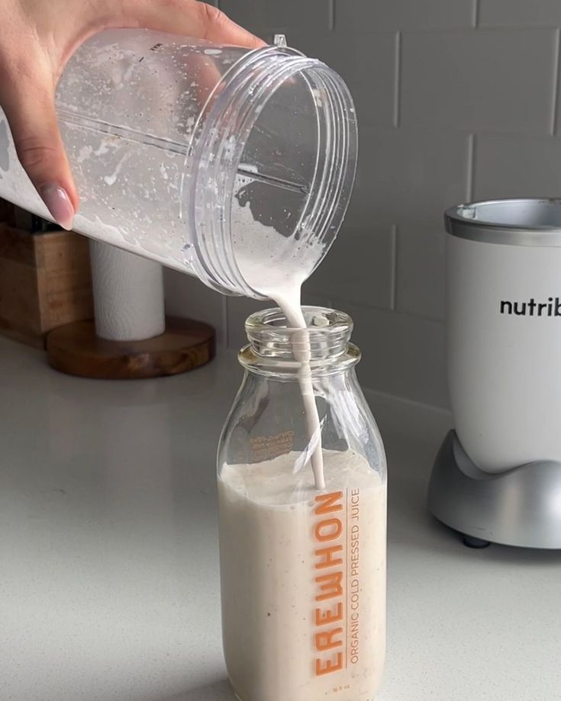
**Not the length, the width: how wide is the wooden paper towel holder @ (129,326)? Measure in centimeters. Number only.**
17.8

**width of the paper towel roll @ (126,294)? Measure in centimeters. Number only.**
8.0

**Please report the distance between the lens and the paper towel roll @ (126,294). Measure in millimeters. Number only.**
1724

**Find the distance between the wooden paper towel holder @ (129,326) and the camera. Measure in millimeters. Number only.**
1728

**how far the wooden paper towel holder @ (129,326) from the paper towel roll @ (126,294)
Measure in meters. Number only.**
0.035

